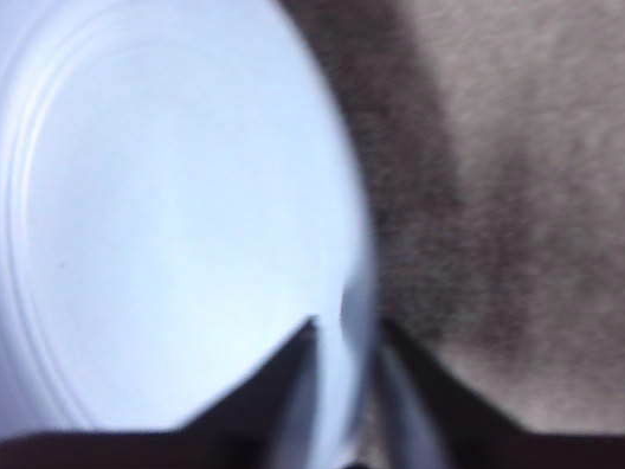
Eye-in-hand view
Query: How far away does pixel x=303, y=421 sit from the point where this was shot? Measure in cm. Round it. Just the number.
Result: 10
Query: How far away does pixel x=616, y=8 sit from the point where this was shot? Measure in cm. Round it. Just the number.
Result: 10
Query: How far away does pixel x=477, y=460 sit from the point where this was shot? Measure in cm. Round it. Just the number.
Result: 6
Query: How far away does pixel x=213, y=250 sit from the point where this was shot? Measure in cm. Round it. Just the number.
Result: 17
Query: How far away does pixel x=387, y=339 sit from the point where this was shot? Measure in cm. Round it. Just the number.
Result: 11
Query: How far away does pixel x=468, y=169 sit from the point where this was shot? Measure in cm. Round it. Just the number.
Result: 13
